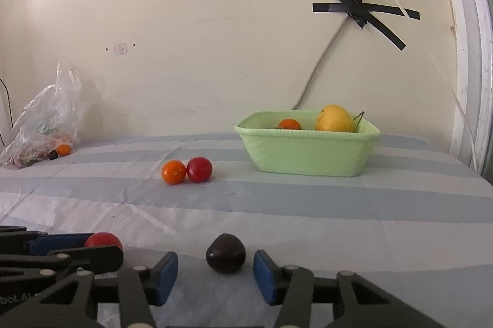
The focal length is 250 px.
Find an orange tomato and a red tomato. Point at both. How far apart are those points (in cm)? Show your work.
Orange tomato: at (173, 171), depth ≈ 27.9 cm
Red tomato: at (198, 168), depth ≈ 27.8 cm
Offset in the image plane ≈ 2.8 cm
Depth offset = 27.9 - 27.8 = 0.1 cm
Straight-line distance = √(offset in the image plane² + depth offset²) = √(2.8² + 0.1²) = 2.8 cm
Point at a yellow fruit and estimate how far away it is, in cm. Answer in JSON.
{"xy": [335, 117], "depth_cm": 31.0}
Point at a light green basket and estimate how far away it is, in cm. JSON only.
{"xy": [308, 151], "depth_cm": 25.3}
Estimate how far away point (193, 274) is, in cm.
16.6
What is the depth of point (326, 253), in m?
0.164
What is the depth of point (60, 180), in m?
0.358
